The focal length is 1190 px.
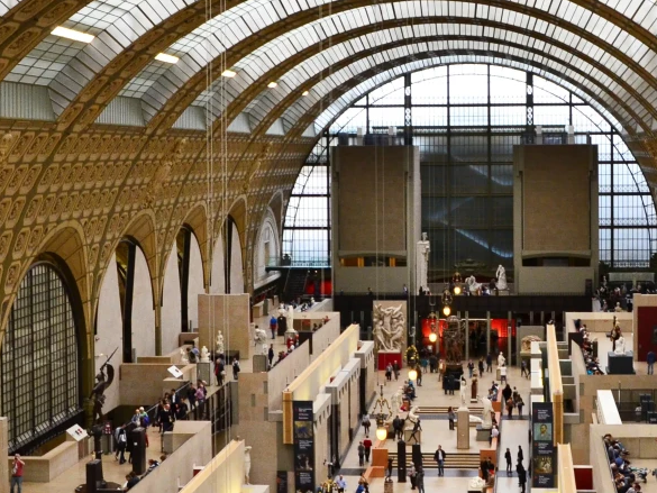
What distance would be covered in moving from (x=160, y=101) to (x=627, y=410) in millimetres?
20531

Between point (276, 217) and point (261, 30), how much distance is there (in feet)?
122

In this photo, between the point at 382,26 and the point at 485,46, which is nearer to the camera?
the point at 382,26

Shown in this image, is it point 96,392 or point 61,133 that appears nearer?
point 61,133

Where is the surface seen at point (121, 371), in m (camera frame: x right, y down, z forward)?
(-8.54, 5.15, 51.23)

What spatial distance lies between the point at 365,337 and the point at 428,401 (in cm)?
1409

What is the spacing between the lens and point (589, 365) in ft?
152

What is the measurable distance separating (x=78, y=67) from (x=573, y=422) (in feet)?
65.4

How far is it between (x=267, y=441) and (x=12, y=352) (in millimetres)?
9269

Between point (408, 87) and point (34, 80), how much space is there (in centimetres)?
4478

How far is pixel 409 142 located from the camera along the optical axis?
253 feet

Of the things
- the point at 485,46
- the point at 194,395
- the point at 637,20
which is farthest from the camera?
the point at 485,46

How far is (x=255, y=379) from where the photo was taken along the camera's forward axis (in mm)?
41573

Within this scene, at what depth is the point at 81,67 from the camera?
36.4 m

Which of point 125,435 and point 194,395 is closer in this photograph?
point 125,435

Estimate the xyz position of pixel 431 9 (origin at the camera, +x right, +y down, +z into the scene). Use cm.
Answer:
(449, -1034, 5144)

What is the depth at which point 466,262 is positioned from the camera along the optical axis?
252 ft

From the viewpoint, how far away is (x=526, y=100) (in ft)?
254

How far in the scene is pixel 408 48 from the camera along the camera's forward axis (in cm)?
6662

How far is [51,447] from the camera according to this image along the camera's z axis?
45.2 meters

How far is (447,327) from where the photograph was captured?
69.1 metres

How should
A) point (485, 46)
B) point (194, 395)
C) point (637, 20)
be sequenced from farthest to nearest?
1. point (485, 46)
2. point (194, 395)
3. point (637, 20)

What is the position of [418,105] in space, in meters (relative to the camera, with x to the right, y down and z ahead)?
(5.93, -9.35, 78.36)
